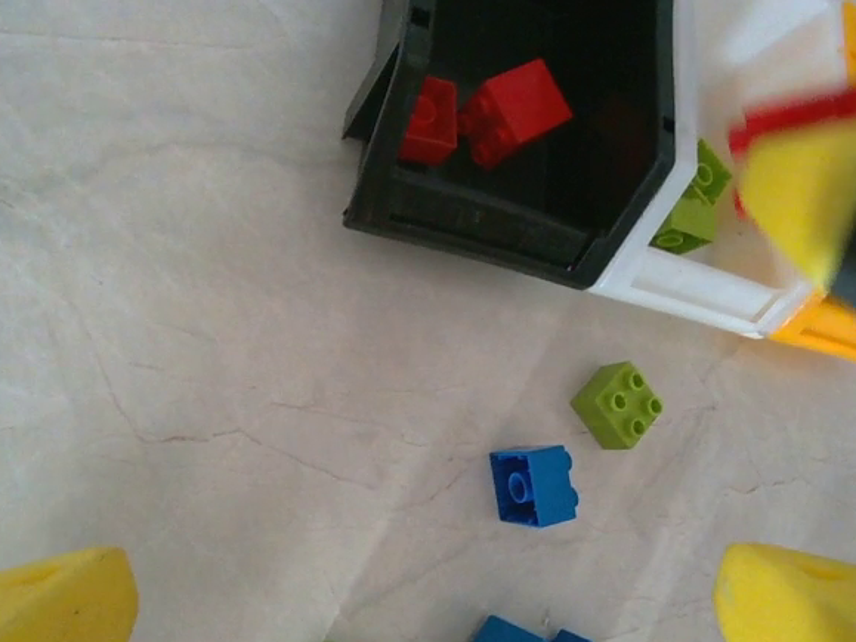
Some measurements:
<question>I need the width of the lone lime brick at [617, 404]. (Unit: cm) Round it. Format: JSON</question>
<answer>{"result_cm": 3}</answer>
<question>which is deeper the white bin at [694, 289] or the blue brick at [532, 485]
Format: JSON</question>
<answer>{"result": "white bin"}</answer>
<question>What's the distance between the white bin at [694, 289] and the lone lime brick at [617, 404]? (Unit: cm) Round it. Format: JSON</question>
<answer>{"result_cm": 7}</answer>
